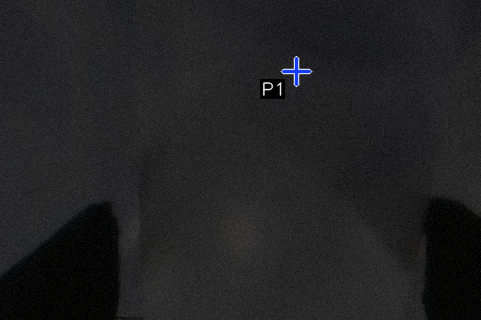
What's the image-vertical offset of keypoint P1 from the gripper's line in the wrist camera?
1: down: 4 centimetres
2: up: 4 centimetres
2
